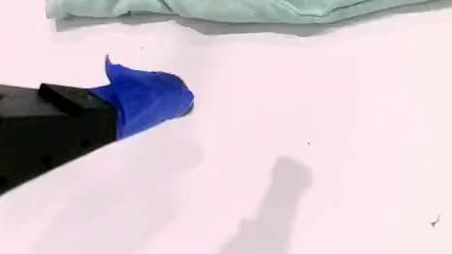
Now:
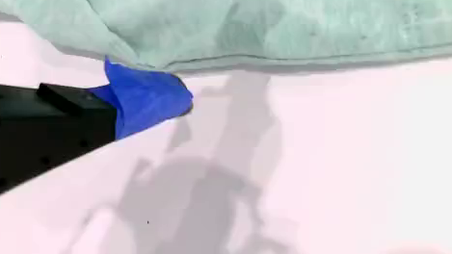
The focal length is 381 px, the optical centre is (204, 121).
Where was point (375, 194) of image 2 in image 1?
out of view
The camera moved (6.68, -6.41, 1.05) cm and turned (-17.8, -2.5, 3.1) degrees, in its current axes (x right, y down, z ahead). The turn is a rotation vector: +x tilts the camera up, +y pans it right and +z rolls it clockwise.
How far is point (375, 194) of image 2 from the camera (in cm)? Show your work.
Same point in image 1: out of view, so can't triangulate
Depth: about 10.2 cm
